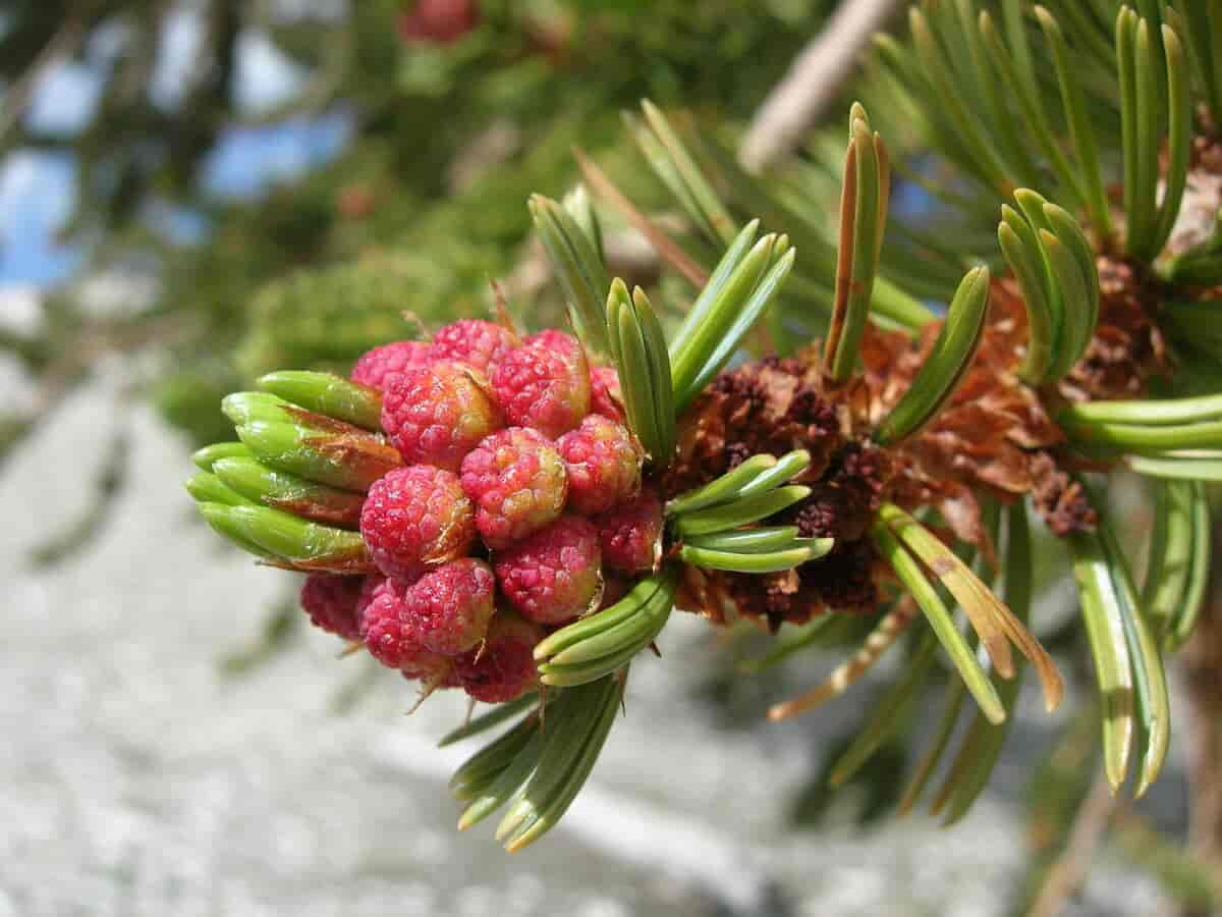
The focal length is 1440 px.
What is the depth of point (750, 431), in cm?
12.5
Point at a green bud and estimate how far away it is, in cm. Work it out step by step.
Location: (289, 538)
Edge pixels: (200, 509), (372, 562)
Size in the image = √((372 - 200)² + (562 - 509)²) = 180 px
Actual size ≈ 1.4 cm
Depth = focal length · actual size / size in the image = 1440 · 1.4 / 180 = 11.2 cm
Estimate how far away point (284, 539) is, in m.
0.111
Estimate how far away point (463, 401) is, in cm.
11.2
